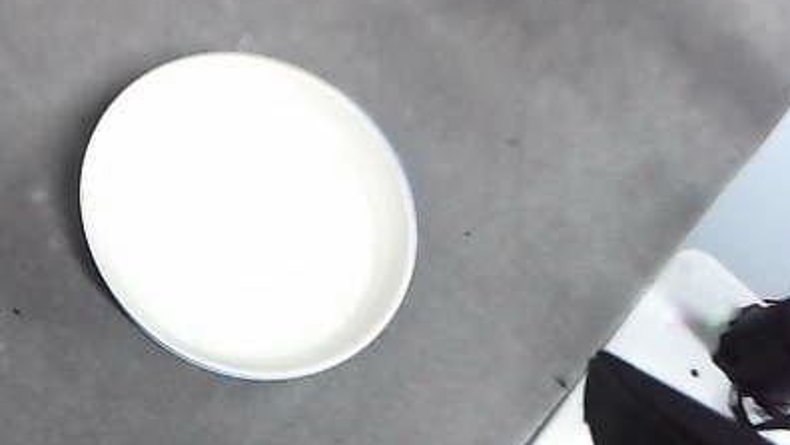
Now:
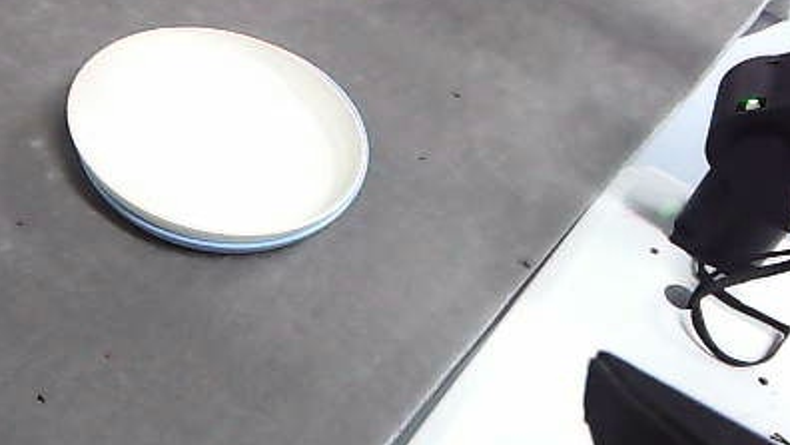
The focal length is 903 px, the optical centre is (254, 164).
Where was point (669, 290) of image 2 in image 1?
hidden
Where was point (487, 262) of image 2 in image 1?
[522, 379]
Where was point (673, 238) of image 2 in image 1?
[716, 359]
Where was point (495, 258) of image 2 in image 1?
[531, 374]
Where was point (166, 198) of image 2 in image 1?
[185, 289]
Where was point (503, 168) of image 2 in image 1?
[552, 250]
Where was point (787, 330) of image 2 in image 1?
out of view
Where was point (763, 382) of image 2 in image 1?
out of view
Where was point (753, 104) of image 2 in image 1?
out of view
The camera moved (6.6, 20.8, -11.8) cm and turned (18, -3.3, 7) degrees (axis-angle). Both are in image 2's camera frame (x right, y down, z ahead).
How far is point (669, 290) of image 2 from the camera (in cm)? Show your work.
Match in image 1: hidden, so can't triangulate
Depth ≈ 60.5 cm
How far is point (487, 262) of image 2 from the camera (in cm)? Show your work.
Match in image 1: (522, 379)
Lens distortion: small
With the camera's turn undone = (522, 379) rotated by (-18, 3.3, -7) degrees = (668, 677)
Parallax in y = 677 - 262 = 415 px
Pixels from centre = 677 - 164 = 513 px
Depth = (focal length · move down - pixels from centre · move ahead) / parallax = (903 · 20.8 - 513 · (-11.8)) / 415 = (18782.4 - (-6053.4)) / 415 = 24835.8 / 415 = 59.8 cm
